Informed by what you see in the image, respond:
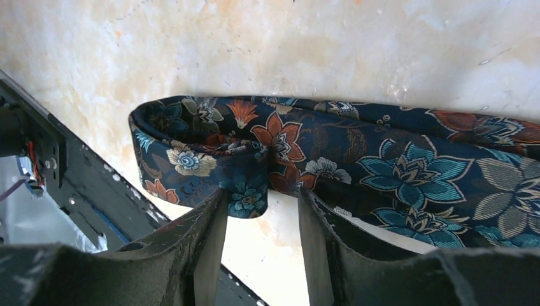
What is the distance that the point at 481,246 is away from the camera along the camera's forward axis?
0.107 meters

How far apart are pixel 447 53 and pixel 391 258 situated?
0.092m

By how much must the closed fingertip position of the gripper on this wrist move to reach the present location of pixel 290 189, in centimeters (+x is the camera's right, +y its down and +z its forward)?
(1.5, -0.1, 0.6)

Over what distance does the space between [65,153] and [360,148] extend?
0.343 metres

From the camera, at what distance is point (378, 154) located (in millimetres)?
116

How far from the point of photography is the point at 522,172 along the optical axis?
0.307 feet

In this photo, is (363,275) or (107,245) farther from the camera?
(107,245)

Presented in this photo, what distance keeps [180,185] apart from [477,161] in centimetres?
13.3

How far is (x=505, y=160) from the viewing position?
95mm

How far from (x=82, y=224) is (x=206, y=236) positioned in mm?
316

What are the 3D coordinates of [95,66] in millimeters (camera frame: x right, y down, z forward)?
(-160, -81, 250)

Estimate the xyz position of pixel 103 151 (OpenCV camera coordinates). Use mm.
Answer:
(-169, -3, 276)

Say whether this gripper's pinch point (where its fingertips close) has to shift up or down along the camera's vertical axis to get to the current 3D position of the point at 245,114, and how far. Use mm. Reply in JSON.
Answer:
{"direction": "up", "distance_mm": 43}

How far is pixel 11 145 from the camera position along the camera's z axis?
33.0 centimetres

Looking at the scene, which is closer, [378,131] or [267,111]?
[378,131]

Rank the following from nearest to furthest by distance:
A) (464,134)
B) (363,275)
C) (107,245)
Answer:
(363,275) < (464,134) < (107,245)

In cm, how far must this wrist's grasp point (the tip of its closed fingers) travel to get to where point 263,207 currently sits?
1.5

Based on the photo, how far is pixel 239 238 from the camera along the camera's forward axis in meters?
0.196

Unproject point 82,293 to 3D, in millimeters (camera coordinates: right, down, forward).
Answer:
(-23, 17, 34)

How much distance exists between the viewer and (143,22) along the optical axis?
203 millimetres

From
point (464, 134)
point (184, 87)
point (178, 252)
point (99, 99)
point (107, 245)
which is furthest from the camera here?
point (107, 245)

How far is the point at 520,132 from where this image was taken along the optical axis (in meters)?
0.097

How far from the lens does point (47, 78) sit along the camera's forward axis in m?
0.311

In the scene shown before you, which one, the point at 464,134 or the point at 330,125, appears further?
the point at 330,125

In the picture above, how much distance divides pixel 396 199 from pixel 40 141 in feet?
1.311

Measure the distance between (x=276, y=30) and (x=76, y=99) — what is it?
0.812 feet

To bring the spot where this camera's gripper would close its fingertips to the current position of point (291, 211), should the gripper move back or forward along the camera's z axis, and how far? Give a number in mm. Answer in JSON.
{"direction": "forward", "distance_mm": 19}
